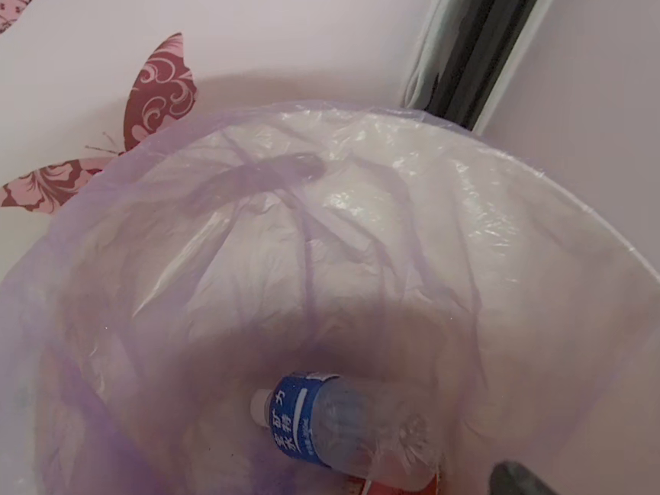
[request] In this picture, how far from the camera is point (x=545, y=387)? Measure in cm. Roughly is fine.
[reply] roughly 31 centimetres
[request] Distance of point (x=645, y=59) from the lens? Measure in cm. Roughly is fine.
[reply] roughly 33 centimetres
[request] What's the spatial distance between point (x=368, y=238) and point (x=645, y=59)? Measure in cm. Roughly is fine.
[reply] roughly 19 centimetres
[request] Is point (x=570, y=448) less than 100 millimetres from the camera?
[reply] no
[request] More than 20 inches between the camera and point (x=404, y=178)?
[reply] no
